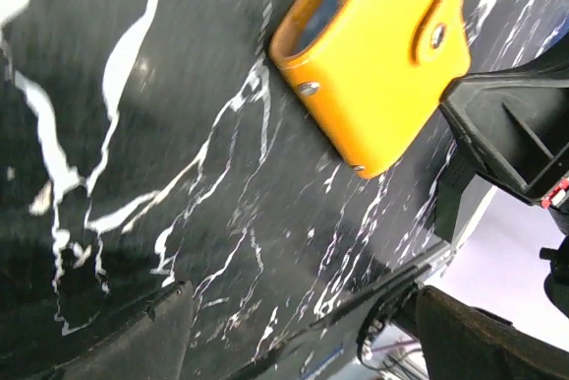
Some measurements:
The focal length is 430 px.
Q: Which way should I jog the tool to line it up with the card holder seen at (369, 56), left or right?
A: Right.
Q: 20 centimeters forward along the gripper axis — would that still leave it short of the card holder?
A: Nope.
